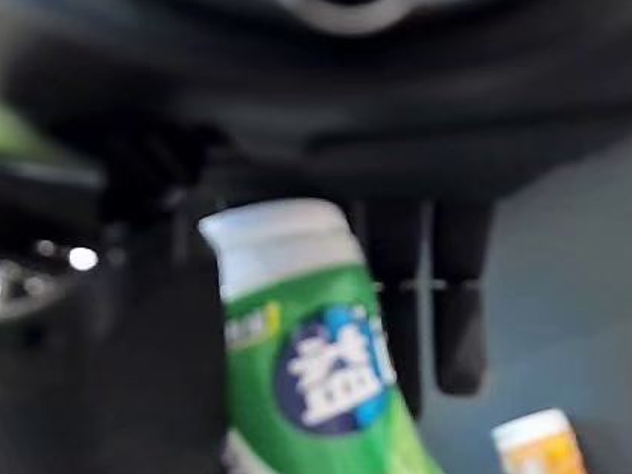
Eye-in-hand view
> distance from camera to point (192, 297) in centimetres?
8.5 cm
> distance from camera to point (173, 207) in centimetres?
8.0 cm
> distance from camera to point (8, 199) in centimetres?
7.9 cm
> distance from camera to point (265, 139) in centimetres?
7.1 cm
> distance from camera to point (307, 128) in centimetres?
6.7 cm
